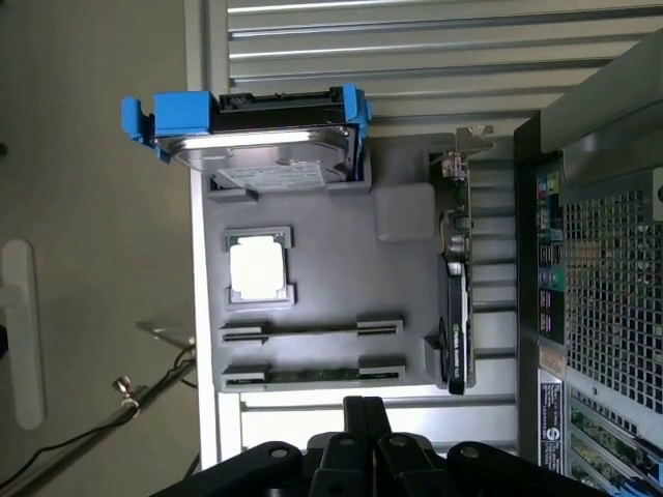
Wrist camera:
**Question:** Find the depth of the blue bracket seen at (184, 113).
**Answer:** 189 millimetres

**Question:** What distance is the processor chip seen at (257, 266) from the camera at?
**Answer:** 328 millimetres

**Question:** Please estimate how far the grey parts tray seen at (310, 280) lies from the blue bracket seen at (184, 113).
**Answer:** 182 millimetres

**Question:** Of the surface at (472, 374) and the ram seen at (310, 374), which sits deeper in the scene?
**Answer:** the ram seen at (310, 374)

**Question:** At what distance from the camera does the upright expansion card seen at (456, 300) appear?
**Answer:** 260 millimetres

**Question:** distance camera the grey parts tray seen at (310, 280)
**Answer:** 340 millimetres

